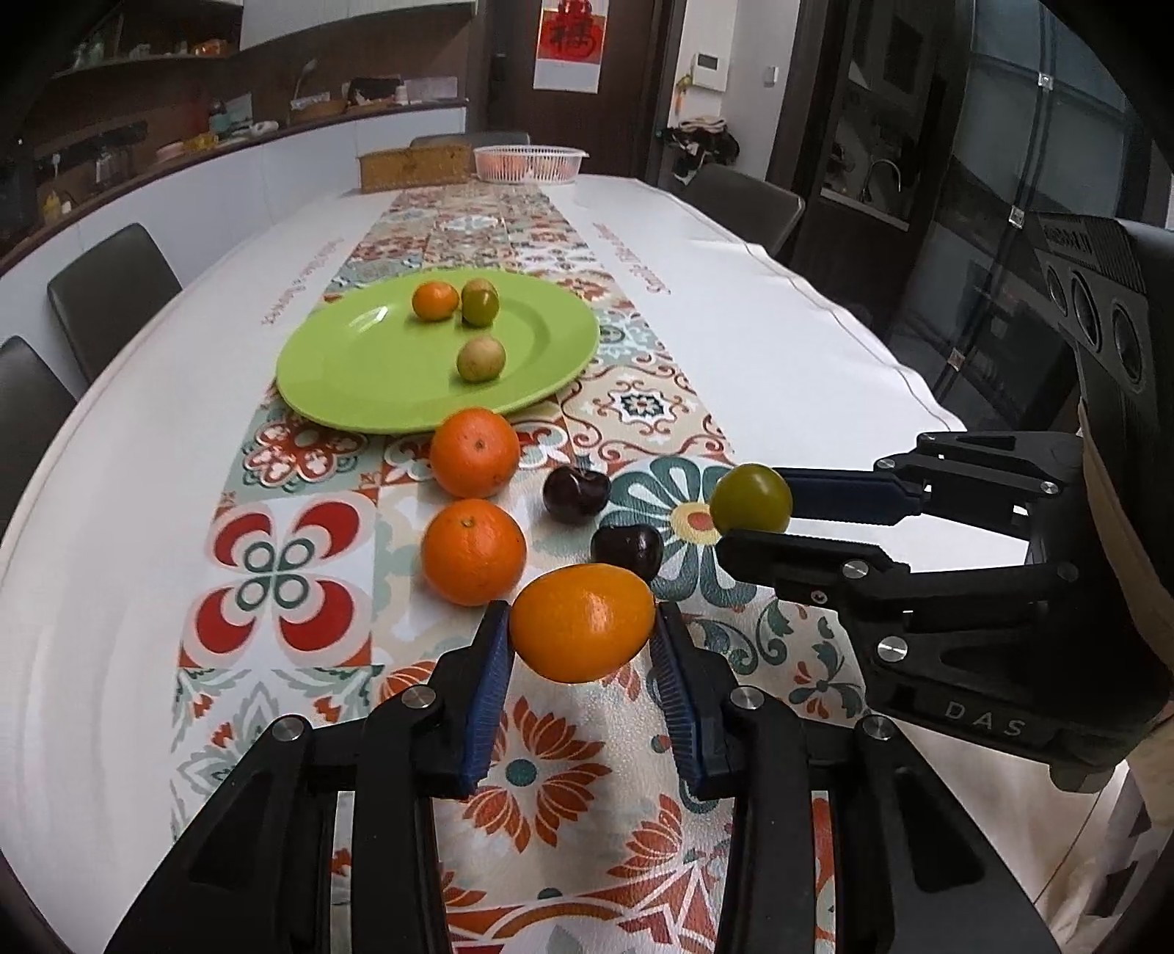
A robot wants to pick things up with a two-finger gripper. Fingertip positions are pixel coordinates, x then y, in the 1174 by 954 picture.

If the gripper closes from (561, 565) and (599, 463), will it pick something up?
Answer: Yes

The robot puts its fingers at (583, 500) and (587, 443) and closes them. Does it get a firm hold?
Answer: No

